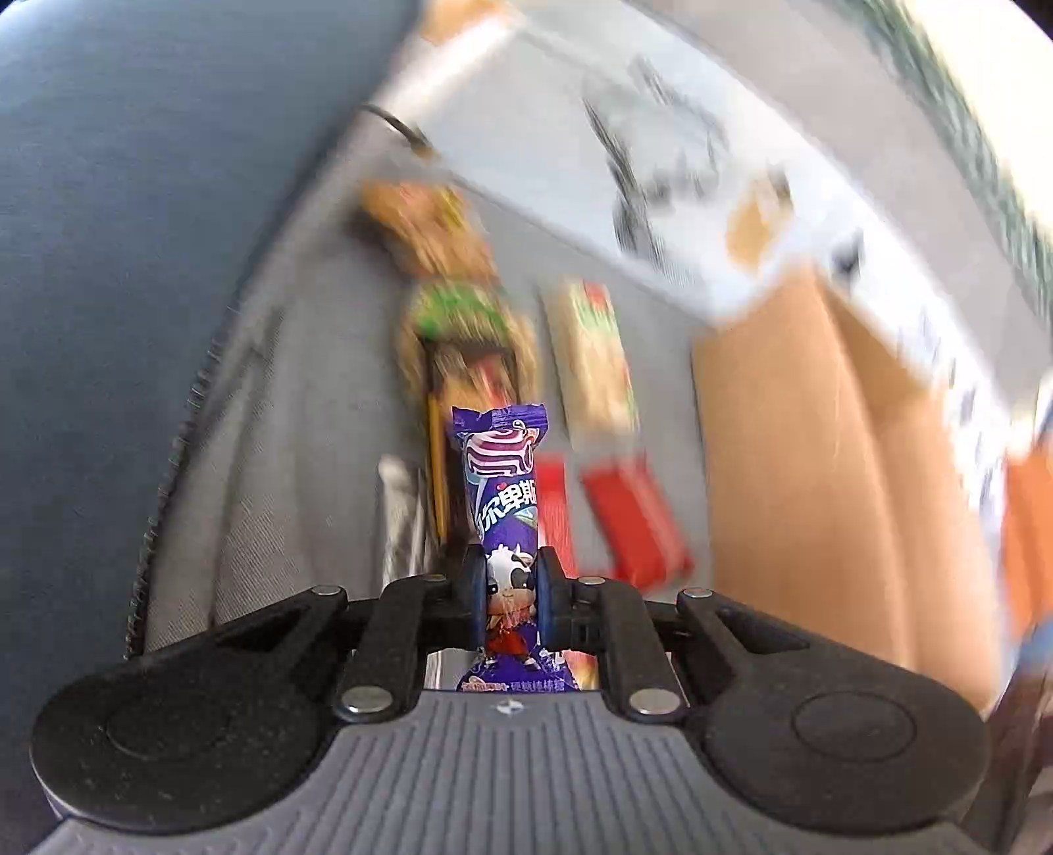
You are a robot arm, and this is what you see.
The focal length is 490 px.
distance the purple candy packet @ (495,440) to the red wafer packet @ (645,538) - 16 cm
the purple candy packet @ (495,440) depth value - 14 cm
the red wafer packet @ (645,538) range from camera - 27 cm
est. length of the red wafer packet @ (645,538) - 8 cm
